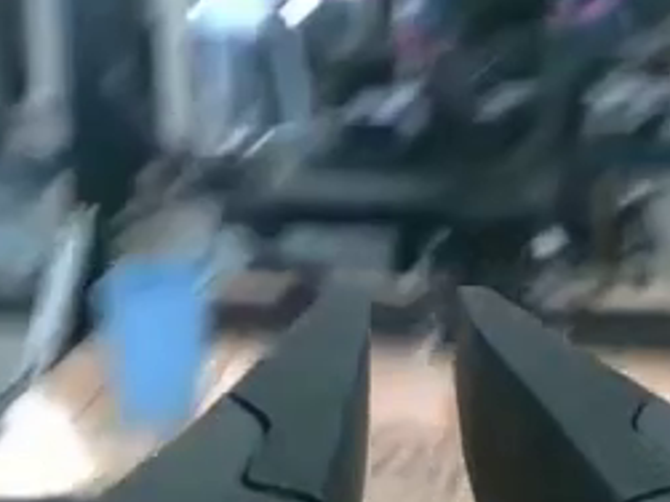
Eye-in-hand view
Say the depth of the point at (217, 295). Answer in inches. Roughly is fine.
Estimated at 34 in.
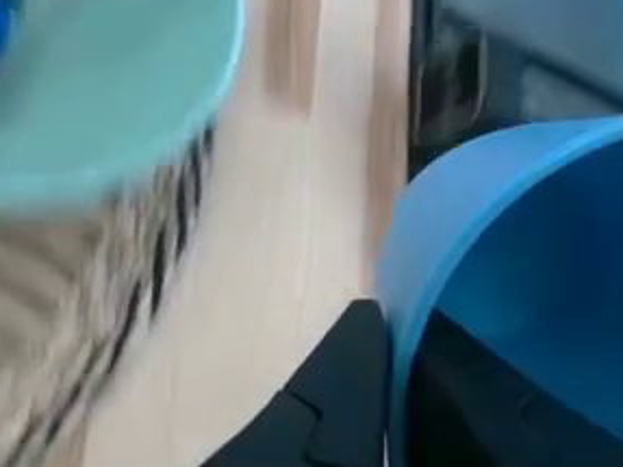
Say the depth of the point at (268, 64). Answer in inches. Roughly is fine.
Estimated at 12 in.
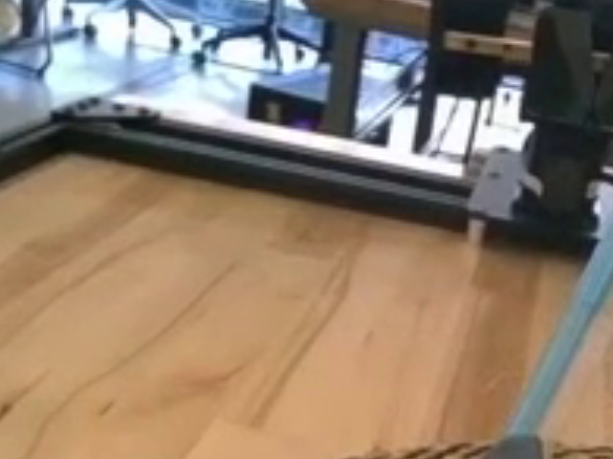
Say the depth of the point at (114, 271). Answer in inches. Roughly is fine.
Estimated at 24 in.
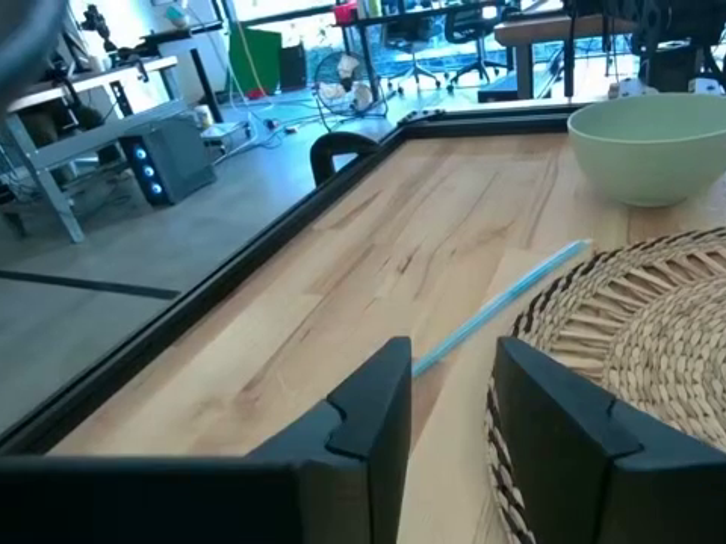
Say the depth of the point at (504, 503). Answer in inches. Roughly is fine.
Estimated at 8 in.
